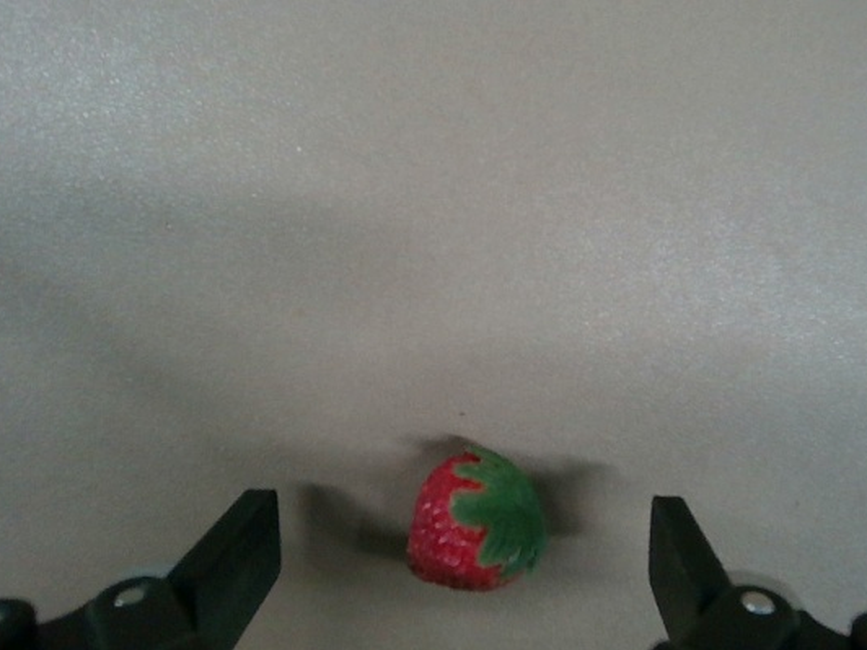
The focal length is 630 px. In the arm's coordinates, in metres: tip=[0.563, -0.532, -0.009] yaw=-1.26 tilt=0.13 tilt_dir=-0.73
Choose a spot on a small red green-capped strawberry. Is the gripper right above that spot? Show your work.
Small red green-capped strawberry: at (476, 530)
Where the gripper would land: (465, 530)
Offset right in the picture ≈ 0.002 m
Offset up in the picture ≈ 0.009 m
Picture right, in the arm's axes = (cos(yaw), sin(yaw)) = (cos(-1.26), sin(-1.26)) = (0.306, -0.952)
Picture up, in the arm's axes = (-sin(yaw), cos(yaw)) = (0.952, 0.306)
Move = offset right × picture right + offset up × picture up = 0.002 × (0.306, -0.952) + 0.009 × (0.952, 0.306) = (0.009, 0.001) m
Goal = tip + move = (0.563, -0.532) + (0.009, 0.001) = (0.572, -0.531) m
Distance to move = √(0.009² + 0.001²) = 0.009 m
Lined up (within 0.02 m)? 0.009 < 0.02, so yes
